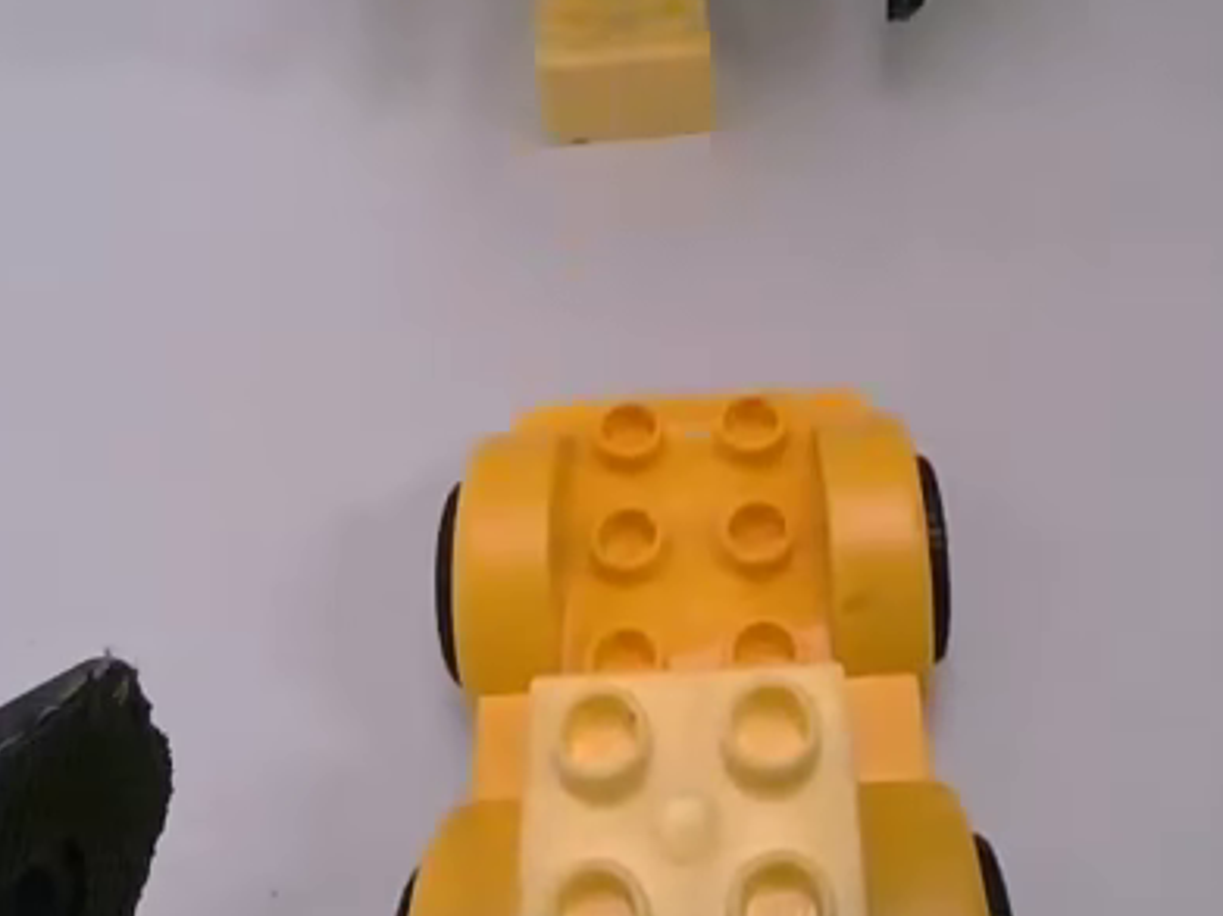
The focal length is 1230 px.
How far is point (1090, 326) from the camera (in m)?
0.200
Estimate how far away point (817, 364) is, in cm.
19.7
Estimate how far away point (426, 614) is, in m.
0.170
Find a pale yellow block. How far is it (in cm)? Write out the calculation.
Position in the image: (692, 898)
Opposite edges: (520, 848), (861, 848)
Apparent span = 861 − 520 = 341 px
True span ≈ 3.2 cm
Depth = focal length × true span ÷ apparent span = 1230 × 3.2 ÷ 341 = 11.5 cm
